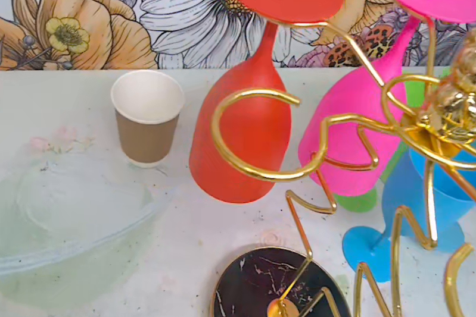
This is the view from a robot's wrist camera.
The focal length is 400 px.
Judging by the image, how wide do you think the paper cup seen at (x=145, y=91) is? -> The physical width of the paper cup seen at (x=145, y=91) comes out to 7.6 centimetres.
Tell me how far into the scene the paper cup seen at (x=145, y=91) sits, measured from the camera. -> The paper cup seen at (x=145, y=91) lies at roughly 49.5 centimetres from the camera.
